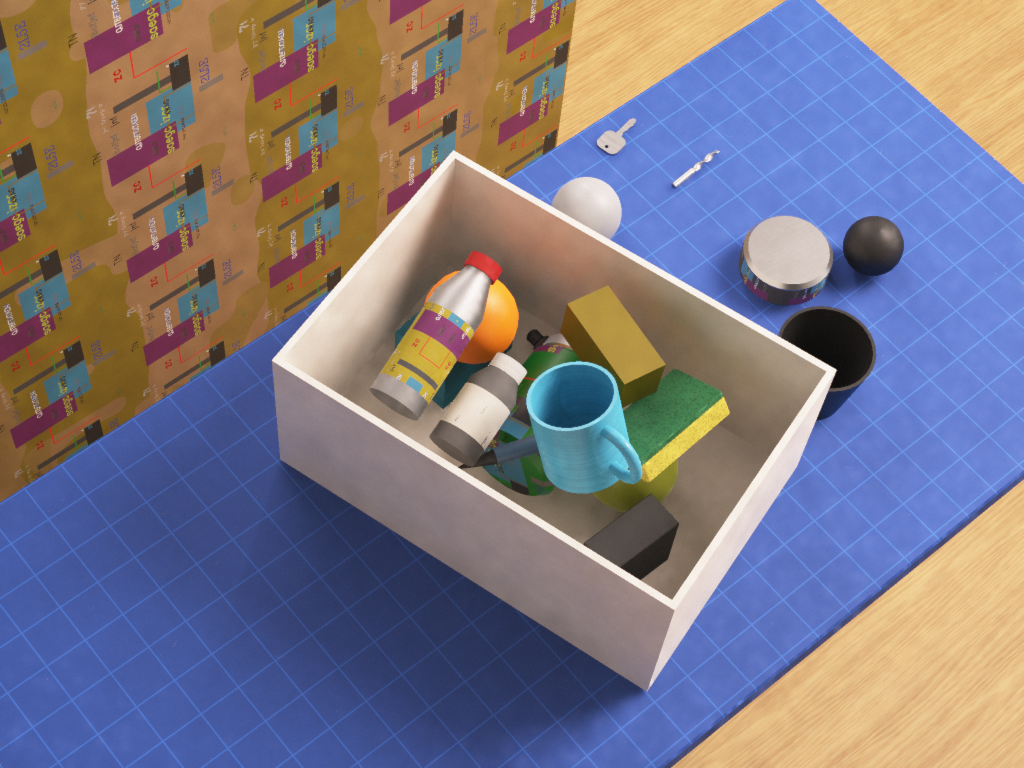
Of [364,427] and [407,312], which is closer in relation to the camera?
[364,427]

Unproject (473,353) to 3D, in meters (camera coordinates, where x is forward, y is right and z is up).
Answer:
(1.630, -0.033, 0.026)

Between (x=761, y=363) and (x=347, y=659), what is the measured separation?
1.401 feet

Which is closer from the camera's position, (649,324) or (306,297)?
(649,324)

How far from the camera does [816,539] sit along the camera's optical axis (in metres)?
1.69

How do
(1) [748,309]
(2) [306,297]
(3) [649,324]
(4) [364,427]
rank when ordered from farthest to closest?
(2) [306,297] > (1) [748,309] > (3) [649,324] > (4) [364,427]

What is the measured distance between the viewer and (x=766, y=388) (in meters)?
1.65

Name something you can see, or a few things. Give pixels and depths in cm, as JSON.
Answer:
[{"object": "bottle", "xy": [436, 338], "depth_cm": 155.9}, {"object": "key", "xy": [614, 139], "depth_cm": 189.2}]

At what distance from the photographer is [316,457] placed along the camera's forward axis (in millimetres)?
1645

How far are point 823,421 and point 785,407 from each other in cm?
11.0

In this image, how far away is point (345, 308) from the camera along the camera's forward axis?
1.62 metres

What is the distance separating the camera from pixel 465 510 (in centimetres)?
154.8

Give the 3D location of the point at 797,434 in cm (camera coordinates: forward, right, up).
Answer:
(157.6, 23.4, -4.1)

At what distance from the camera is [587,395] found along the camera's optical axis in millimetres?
1570

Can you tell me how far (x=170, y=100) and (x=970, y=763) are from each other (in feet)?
4.31

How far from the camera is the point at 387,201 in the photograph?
2.46 meters

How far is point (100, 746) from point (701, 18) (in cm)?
186.6

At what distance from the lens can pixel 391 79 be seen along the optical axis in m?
2.25
